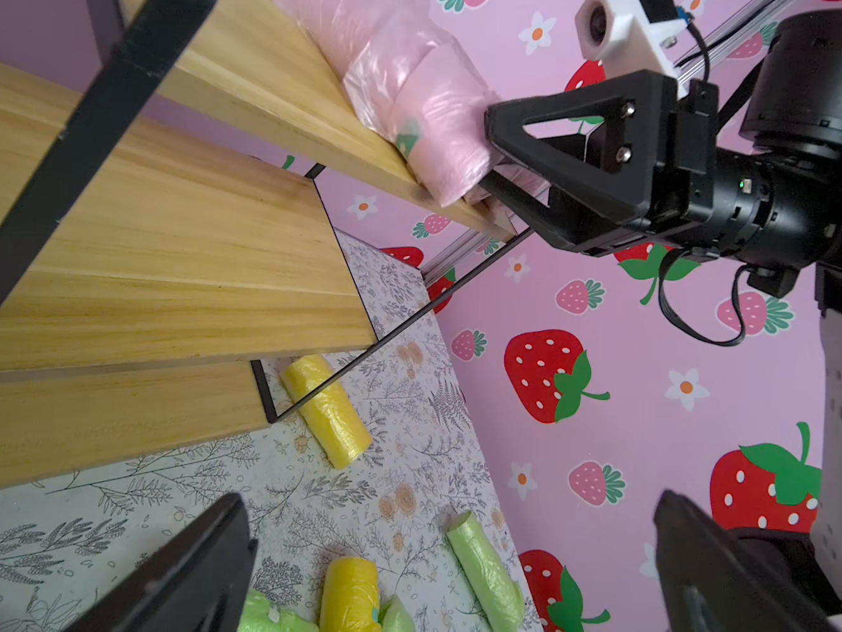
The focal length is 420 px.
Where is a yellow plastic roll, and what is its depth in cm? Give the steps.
Location: (351, 578)
Edges: (322, 594), (378, 594)
Apparent size = 378 - 322 = 56 px
True size ≈ 5.3 cm
Depth = focal length · true size / apparent size = 420 · 5.3 / 56 = 39.8 cm
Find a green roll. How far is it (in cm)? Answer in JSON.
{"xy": [498, 593], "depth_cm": 55.9}
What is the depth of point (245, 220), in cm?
35.7
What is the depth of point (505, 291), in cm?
91.0
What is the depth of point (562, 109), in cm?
19.7
